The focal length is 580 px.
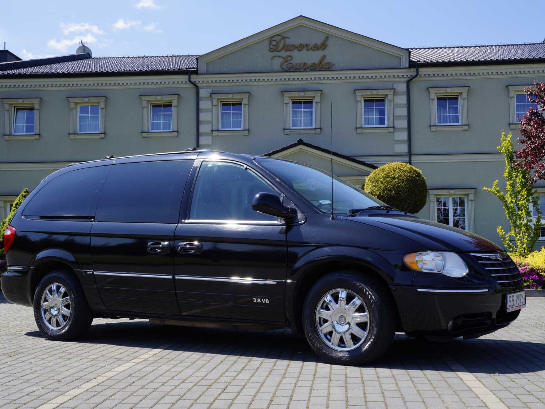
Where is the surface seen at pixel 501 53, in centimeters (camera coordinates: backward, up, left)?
(-2640, 690, -1047)

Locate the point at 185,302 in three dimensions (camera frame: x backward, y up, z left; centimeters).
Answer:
(-563, -95, 84)

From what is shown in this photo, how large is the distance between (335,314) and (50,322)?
3.53m

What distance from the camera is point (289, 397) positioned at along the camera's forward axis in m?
3.99

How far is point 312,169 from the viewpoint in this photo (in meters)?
6.38

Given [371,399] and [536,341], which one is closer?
[371,399]

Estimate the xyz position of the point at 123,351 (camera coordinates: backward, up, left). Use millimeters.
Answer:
(-5855, -1476, 1500)

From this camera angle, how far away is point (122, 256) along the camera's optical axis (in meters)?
6.01

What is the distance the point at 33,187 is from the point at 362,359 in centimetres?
2354

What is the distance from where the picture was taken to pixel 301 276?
5071 millimetres

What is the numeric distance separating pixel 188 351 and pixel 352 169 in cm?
1863

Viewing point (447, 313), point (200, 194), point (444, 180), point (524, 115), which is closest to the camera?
point (447, 313)

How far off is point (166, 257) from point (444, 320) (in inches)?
106

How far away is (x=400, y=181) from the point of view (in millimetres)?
15787

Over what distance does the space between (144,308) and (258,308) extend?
1.35 metres

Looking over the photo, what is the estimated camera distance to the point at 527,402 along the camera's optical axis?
3777 mm

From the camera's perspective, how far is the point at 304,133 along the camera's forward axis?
2467 cm

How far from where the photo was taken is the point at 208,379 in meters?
4.56

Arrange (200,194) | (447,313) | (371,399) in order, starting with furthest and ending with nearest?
(200,194)
(447,313)
(371,399)

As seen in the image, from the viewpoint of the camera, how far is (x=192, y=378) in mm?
4596

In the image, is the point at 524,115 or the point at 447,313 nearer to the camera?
the point at 447,313

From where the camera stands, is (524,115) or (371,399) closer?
(371,399)

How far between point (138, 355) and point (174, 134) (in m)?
20.4
